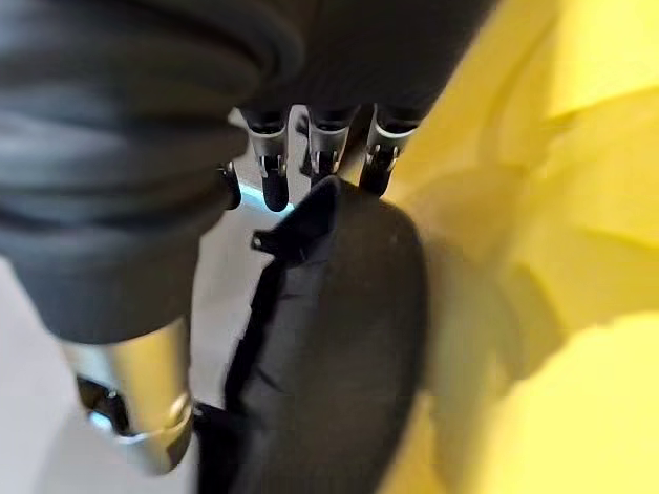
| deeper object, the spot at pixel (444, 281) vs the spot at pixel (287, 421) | The spot at pixel (444, 281). |
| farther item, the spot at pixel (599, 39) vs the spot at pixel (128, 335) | The spot at pixel (599, 39). |
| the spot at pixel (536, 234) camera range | 10.7 cm. |
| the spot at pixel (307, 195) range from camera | 13.8 cm. |
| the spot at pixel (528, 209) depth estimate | 11.2 cm. |
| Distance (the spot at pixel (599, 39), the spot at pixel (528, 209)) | 5.8 cm. |
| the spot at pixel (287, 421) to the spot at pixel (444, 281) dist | 7.5 cm. |
